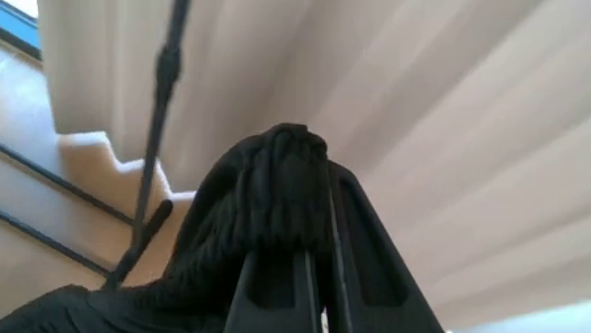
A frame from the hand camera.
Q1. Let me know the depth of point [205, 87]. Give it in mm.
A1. 905

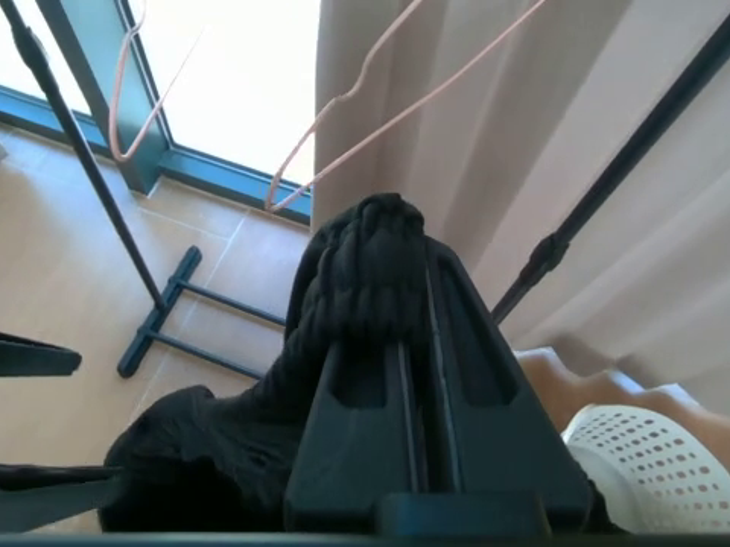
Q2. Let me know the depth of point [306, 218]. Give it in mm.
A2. 1528

